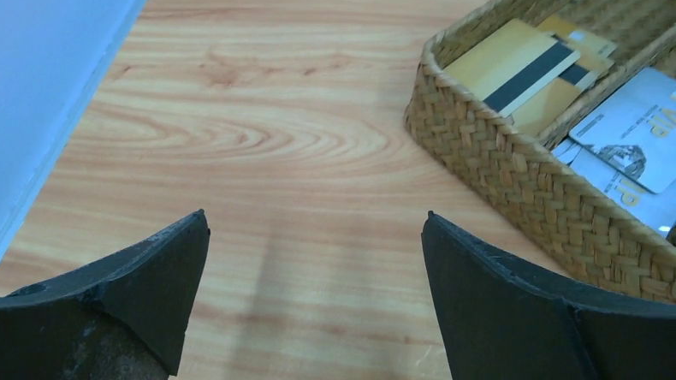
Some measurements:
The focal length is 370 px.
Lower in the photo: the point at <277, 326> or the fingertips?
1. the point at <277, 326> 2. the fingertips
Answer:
1. the point at <277, 326>
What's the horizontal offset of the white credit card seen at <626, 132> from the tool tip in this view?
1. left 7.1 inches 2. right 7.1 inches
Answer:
2. right 7.1 inches
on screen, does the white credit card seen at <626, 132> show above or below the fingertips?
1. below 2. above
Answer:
2. above
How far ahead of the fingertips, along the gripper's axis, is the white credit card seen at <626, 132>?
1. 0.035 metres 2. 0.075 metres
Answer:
2. 0.075 metres
